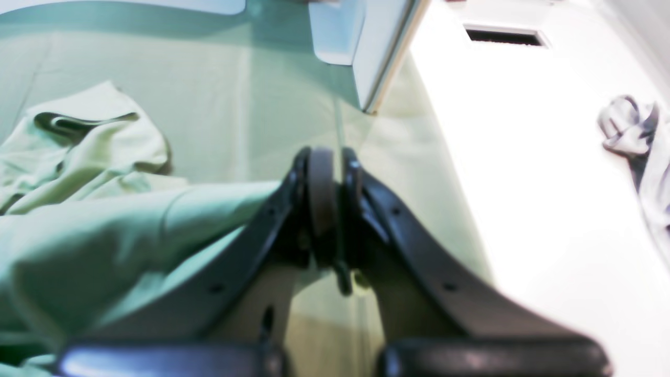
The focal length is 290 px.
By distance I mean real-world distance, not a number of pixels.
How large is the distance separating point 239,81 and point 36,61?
0.240 m

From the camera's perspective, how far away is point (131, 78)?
36.1 centimetres

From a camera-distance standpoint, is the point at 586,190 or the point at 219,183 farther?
the point at 586,190

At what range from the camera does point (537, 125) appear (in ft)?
1.649

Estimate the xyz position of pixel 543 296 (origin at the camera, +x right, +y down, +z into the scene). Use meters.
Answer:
(0.254, 0.132, 0.349)

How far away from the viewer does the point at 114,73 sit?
1.180 feet

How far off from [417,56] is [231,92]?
0.331 metres

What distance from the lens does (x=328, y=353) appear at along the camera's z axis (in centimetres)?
27.2

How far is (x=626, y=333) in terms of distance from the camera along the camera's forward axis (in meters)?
0.352

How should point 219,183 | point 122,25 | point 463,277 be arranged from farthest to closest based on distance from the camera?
point 122,25
point 219,183
point 463,277

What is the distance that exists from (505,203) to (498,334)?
1.363 feet

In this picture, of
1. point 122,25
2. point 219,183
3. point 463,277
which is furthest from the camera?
point 122,25

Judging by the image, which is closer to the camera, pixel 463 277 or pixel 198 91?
pixel 463 277

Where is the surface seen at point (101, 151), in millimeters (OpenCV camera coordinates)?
(-246, -39, 299)

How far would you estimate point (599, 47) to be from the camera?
2.352 feet

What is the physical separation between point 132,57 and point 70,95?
0.088 metres

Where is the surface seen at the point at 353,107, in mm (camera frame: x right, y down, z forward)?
(25, -118, 412)

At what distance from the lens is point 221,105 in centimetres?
37.1

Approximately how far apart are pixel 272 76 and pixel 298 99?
0.179 feet

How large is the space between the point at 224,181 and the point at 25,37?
331mm

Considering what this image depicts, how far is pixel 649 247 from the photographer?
1.412 feet

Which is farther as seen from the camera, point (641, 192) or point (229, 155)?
point (641, 192)

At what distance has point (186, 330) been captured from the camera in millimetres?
47
